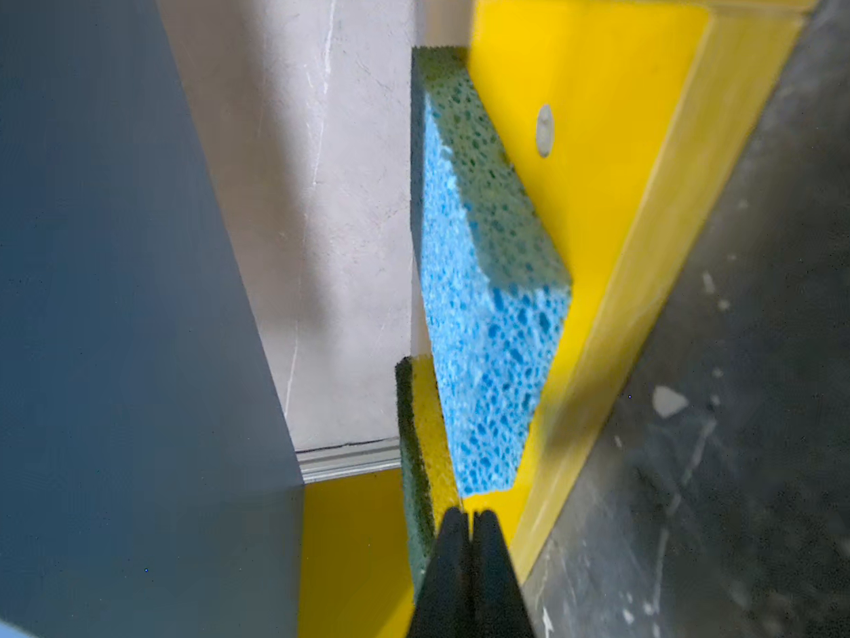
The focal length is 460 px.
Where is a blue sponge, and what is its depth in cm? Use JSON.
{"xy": [495, 277], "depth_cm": 8.4}
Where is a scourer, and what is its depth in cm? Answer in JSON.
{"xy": [422, 439], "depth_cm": 23.4}
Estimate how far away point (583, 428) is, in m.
0.102
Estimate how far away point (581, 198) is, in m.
0.081
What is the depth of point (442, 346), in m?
0.140
